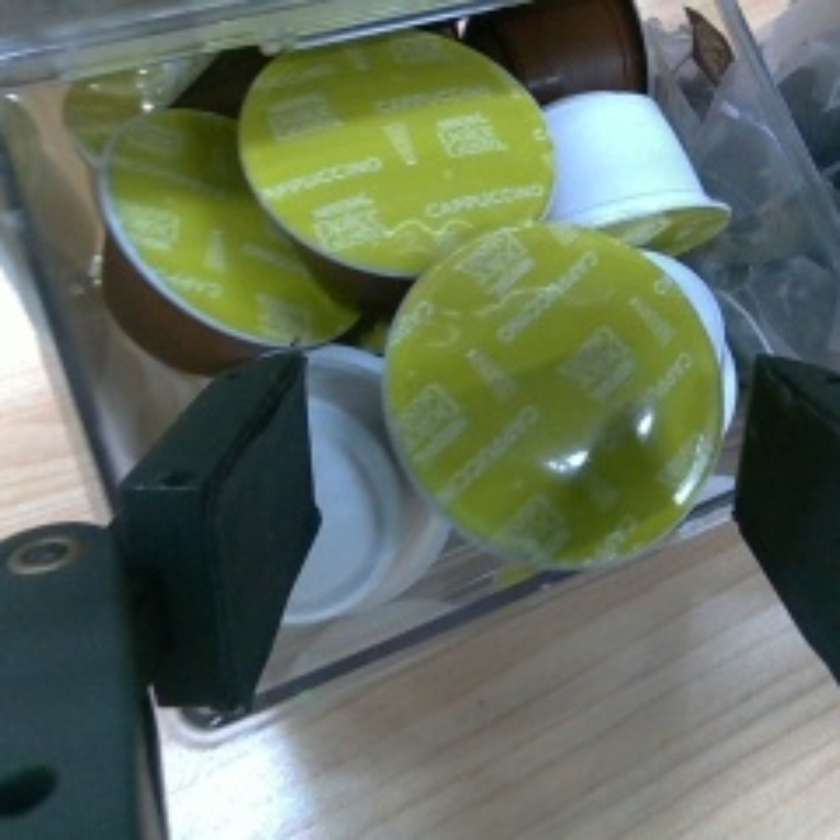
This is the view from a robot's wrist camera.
Input: If this photo were placed immediately to the right of another photo, would the yellow-green foil lid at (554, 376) be closer to the join than to this photo's outer edge?
A: yes
B: no
Output: B: no
Input: If this photo were flipped top to bottom, which half would the coffee pod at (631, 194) appear in, left or right?
A: right
B: left
Output: A: right
Input: Rotate this image 180 degrees: would the yellow-green foil lid then appear higher than the coffee pod?
A: yes
B: no
Output: A: yes
